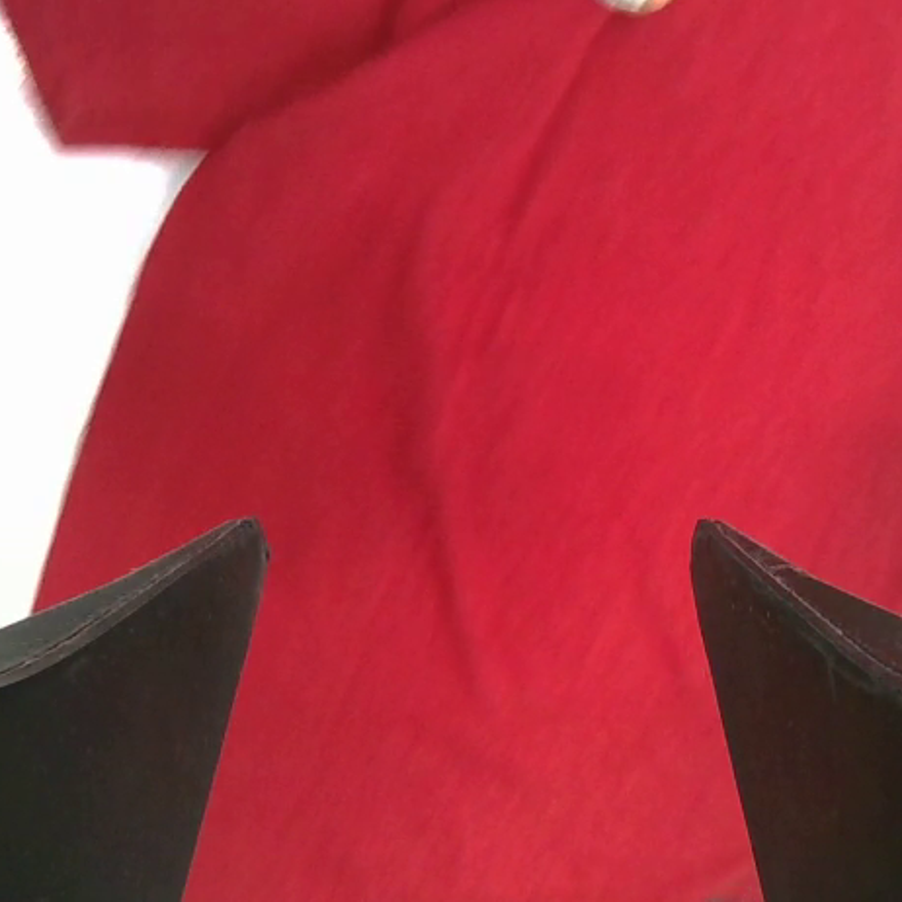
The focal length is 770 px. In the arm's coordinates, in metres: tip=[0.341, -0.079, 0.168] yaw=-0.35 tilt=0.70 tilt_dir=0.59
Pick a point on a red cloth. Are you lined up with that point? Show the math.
Red cloth: pixel (530, 282)
Spot straight below the gripper: (304, 377)
Offset right in the picture ≈ 0.089 m
Offset up in the picture ≈ 0.029 m
Picture right, in the arm's axes = (cos(yaw), sin(yaw)) = (cos(-0.35), sin(-0.35)) = (0.939, -0.343)
Picture up, in the arm's axes = (-sin(yaw), cos(yaw)) = (0.343, 0.939)
Move = offset right × picture right + offset up × picture up = 0.089 × (0.939, -0.343) + 0.029 × (0.343, 0.939) = (0.094, -0.003) m
New position = tip + move = (0.341, -0.079) + (0.094, -0.003) = (0.435, -0.082) m
Length of the move = √(0.094² + (-0.003)²) = 0.094 m
Lined up (within 0.02 m)? 0.094 ≥ 0.02, so no
